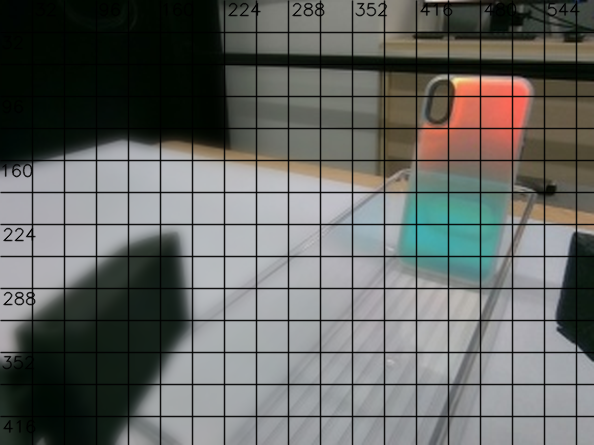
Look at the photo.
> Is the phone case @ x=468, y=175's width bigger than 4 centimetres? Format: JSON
{"estimate": true}
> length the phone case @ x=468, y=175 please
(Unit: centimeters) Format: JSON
{"estimate_cm": 14.7}
